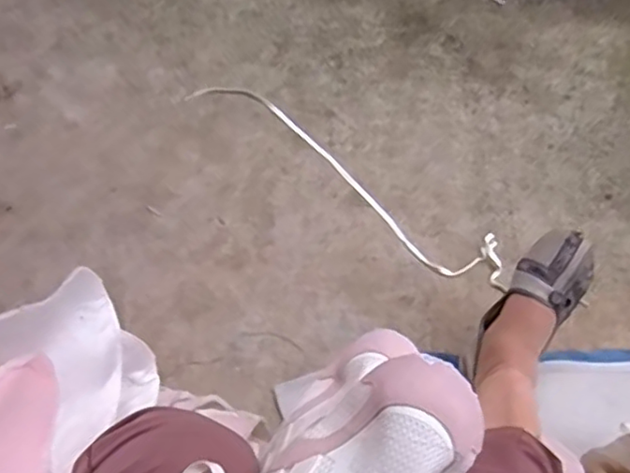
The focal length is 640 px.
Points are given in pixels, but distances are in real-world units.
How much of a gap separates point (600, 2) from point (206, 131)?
794 millimetres

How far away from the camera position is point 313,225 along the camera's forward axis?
963mm

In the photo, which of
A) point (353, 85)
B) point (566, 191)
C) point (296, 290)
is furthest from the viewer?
point (353, 85)

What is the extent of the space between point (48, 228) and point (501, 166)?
702mm

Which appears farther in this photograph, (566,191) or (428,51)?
(428,51)

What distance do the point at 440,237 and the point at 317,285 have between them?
0.657 ft

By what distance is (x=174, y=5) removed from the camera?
1.221 m

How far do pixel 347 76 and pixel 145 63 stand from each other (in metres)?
0.349

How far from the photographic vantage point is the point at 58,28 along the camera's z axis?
116.6cm

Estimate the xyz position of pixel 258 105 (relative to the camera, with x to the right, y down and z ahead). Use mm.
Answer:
(-93, -219, 1091)

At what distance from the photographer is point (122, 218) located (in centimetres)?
97.1

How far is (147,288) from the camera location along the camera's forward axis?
2.983 ft

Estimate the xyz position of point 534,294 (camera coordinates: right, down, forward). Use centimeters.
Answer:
(25.6, 6.8, 73.6)

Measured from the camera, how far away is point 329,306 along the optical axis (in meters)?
0.883

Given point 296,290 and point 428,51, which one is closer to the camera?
point 296,290

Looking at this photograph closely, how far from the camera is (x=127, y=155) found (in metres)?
1.031

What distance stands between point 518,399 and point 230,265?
45.1 cm

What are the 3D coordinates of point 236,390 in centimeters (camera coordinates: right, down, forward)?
(-10.2, 19.9, 82.5)

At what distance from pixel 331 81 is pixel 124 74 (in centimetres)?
35.2

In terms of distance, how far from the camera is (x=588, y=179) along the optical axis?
1009 mm

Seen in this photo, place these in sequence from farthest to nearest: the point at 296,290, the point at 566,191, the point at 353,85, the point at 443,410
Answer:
the point at 353,85 → the point at 566,191 → the point at 296,290 → the point at 443,410

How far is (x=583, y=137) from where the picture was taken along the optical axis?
3.459 ft

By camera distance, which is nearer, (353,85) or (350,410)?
(350,410)
